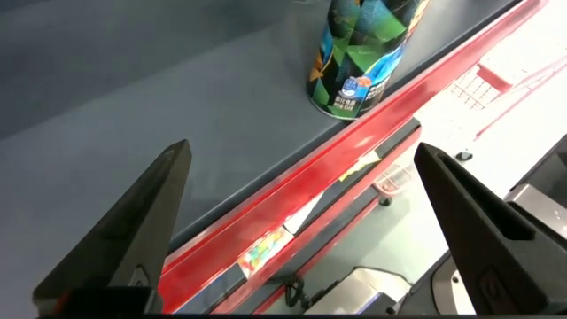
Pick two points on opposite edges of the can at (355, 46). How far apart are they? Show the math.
True size ~ 5.8 cm
Edge pixels: (323, 31), (396, 66)
Apparent size = sqrt((396 - 323)**2 + (66 - 31)**2) = 81 px
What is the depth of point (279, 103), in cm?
25.1
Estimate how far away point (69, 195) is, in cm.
19.1
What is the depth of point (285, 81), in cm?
26.6
